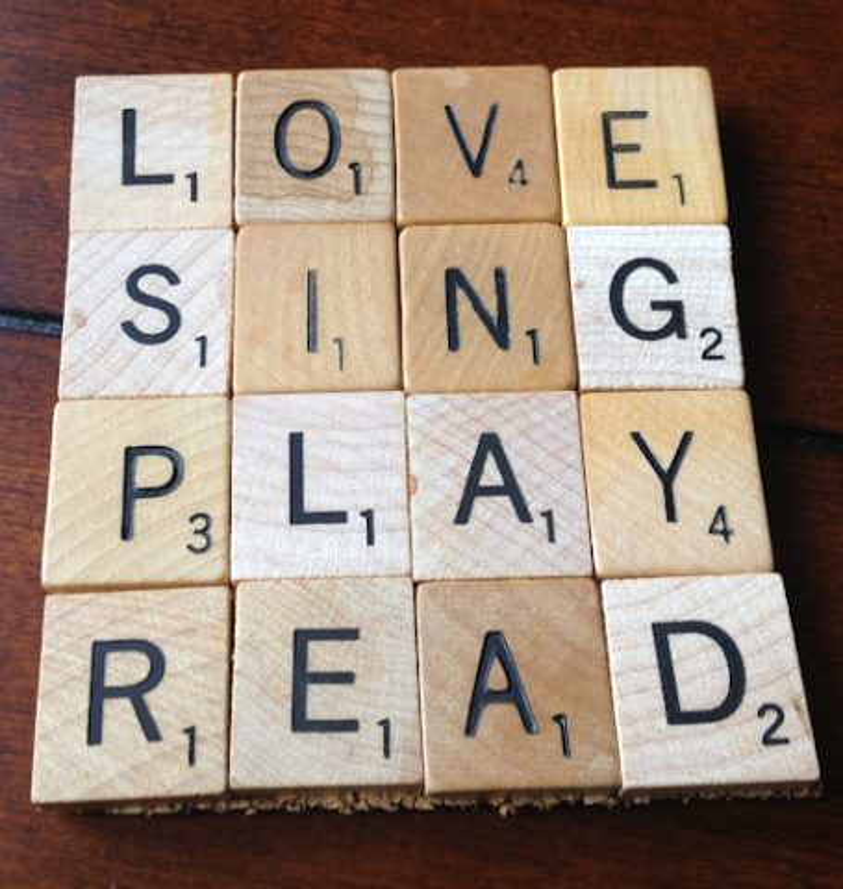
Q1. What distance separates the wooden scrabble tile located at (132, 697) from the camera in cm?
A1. 14.6 cm.

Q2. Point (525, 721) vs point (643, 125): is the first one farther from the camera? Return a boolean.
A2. False

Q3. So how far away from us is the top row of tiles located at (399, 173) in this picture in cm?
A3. 16.6 cm.

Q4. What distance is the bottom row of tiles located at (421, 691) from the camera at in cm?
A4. 14.7 cm.

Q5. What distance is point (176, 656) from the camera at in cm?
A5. 14.8 cm.

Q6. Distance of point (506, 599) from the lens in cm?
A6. 15.0 cm.

